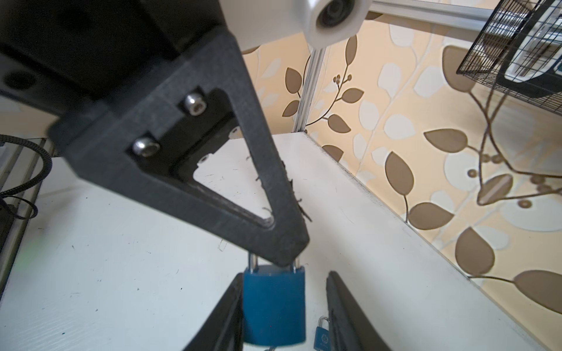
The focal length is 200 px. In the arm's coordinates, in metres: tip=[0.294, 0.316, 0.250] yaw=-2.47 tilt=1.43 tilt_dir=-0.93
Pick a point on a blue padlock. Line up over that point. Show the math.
Blue padlock: pixel (274, 306)
Where the gripper would land: (285, 283)
Offset right in the image ≈ -0.007 m
Offset up in the image ≈ -0.016 m
Image right, in the arm's axes = (cos(yaw), sin(yaw)) = (cos(-2.47), sin(-2.47)) = (-0.783, -0.622)
Image up, in the arm's axes = (-sin(yaw), cos(yaw)) = (0.622, -0.783)
Move = offset right × image right + offset up × image up = -0.007 × (-0.783, -0.622) + (-0.016) × (0.622, -0.783) = (-0.004, 0.017) m
New position = tip + move = (0.294, 0.316) + (-0.004, 0.017) = (0.290, 0.333) m
Length of the move = √((-0.004)² + 0.017²) = 0.017 m
Lined up before moving (within 0.02 m)? 0.017 < 0.02, so yes
